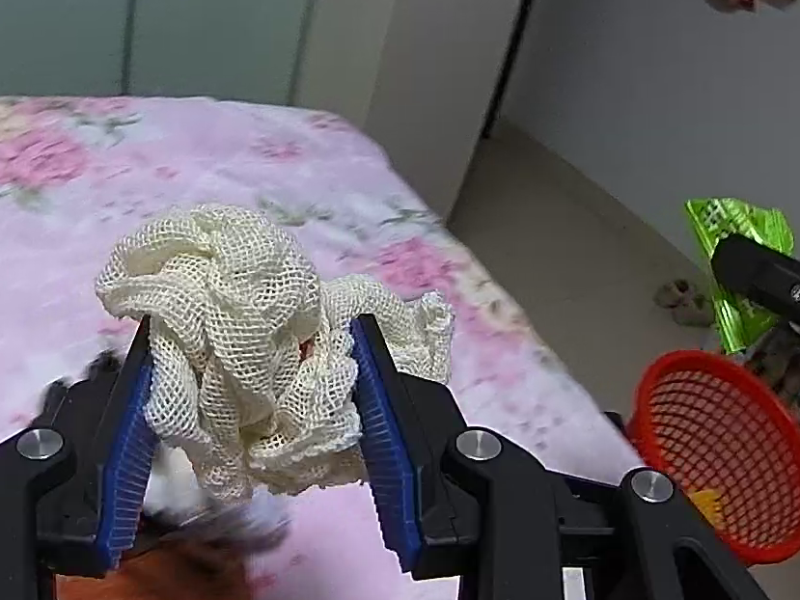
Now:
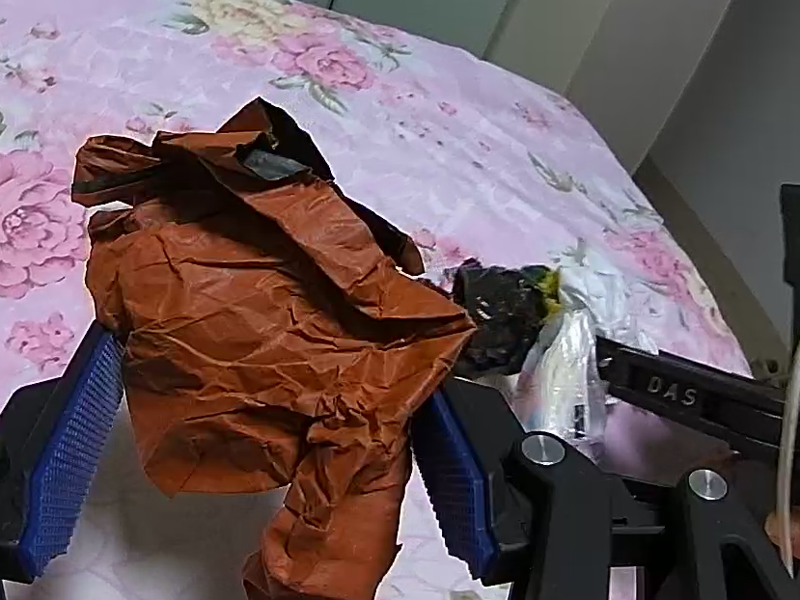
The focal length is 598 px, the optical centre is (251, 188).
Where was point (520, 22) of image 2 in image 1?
[320, 33]
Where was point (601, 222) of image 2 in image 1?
[341, 248]
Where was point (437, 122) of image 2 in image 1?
[151, 191]
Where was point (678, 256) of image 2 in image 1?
[451, 255]
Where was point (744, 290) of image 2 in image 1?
[636, 221]
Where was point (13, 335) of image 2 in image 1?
out of view
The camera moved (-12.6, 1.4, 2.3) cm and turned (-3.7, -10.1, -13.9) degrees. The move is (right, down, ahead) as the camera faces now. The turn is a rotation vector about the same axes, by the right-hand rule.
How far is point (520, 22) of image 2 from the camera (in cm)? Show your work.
In image 1: (320, 33)
Lens distortion: too large to triangulate
Estimated depth ≈ 112.0 cm
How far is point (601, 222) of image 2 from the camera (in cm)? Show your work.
In image 1: (341, 248)
Lens distortion: too large to triangulate
Estimated depth ≈ 37.2 cm
